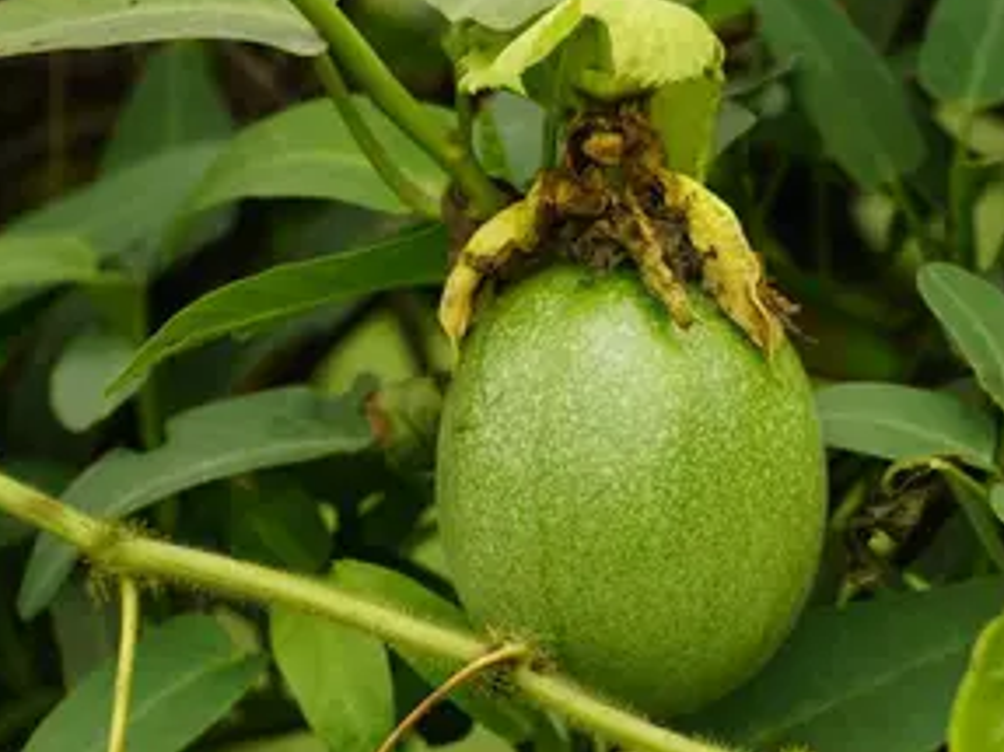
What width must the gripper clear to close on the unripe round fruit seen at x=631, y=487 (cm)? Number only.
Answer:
5.4
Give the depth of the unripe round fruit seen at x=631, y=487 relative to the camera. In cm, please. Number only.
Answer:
54.2
